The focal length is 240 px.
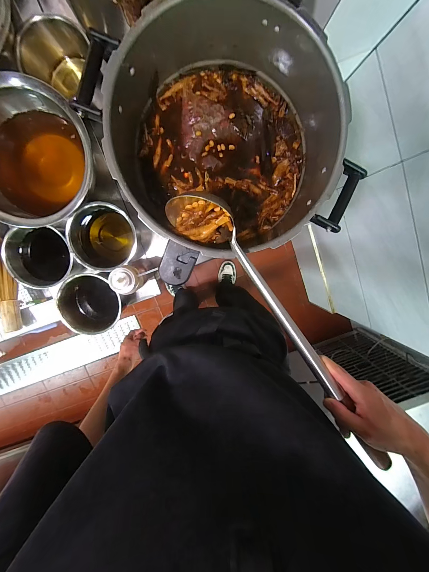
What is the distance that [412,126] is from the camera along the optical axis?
0.58 meters

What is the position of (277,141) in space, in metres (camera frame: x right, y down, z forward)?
(0.136, -0.310, 0.517)

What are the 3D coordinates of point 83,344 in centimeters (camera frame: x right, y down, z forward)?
(-84.0, 37.3, 154.5)

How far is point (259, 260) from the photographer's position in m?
1.46

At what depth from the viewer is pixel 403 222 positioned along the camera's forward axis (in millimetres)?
696

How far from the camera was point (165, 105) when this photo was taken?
49.2 cm

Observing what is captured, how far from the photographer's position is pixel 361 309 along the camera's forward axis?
1.06 meters

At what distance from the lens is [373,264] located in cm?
89.2

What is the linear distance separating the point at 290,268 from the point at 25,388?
1921mm

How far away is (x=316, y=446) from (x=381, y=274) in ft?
2.66

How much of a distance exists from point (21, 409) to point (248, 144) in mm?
2073

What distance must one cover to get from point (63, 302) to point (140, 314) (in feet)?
3.05

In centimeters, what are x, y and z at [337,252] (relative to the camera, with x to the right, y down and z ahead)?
(55.9, -15.2, 109.5)

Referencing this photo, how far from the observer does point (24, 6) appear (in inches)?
22.88

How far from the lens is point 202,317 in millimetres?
513

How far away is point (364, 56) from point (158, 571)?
0.99 metres

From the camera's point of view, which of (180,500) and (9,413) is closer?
(180,500)

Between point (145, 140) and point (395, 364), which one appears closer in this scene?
point (145, 140)

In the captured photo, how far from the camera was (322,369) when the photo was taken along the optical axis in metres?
0.36

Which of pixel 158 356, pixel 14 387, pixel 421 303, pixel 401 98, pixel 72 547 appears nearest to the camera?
pixel 72 547

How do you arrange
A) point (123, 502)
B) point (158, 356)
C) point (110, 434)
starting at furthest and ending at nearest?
point (158, 356) → point (110, 434) → point (123, 502)

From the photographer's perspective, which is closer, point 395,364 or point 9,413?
point 395,364

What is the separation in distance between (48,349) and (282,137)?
1751 mm
